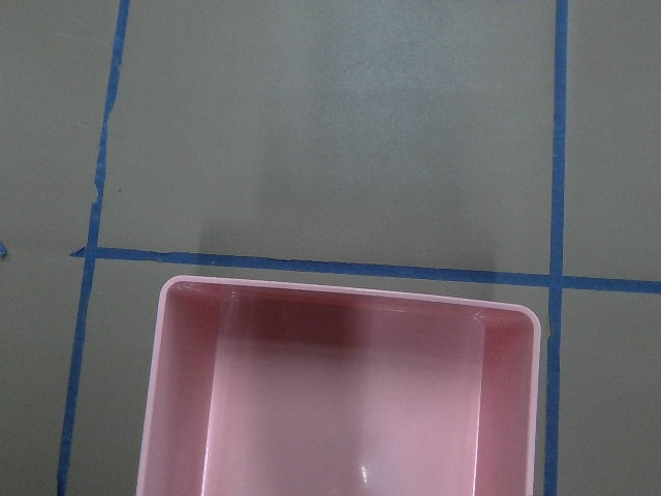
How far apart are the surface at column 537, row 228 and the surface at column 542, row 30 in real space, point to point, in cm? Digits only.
17.7
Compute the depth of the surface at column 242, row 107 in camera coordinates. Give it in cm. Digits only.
43.4
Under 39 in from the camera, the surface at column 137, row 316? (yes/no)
Yes
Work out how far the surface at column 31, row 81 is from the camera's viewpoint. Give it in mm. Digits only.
455
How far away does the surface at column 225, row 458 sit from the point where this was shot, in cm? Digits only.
39.8
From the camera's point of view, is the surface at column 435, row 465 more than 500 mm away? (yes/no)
No
